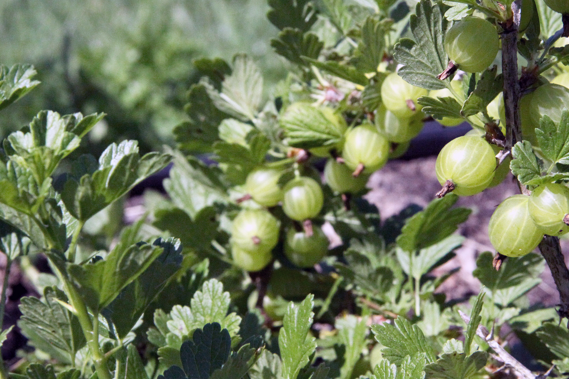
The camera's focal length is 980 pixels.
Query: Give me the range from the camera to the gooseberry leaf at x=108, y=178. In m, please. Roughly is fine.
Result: 0.27 metres.
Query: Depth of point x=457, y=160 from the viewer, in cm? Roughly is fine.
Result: 28 centimetres.
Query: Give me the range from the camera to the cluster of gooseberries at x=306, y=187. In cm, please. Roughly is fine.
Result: 37 centimetres.
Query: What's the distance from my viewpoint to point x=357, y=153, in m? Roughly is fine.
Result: 0.35 metres.
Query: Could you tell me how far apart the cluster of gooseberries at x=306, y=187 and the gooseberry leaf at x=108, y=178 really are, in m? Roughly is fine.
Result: 0.11 metres.
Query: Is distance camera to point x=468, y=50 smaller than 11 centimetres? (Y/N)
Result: N.
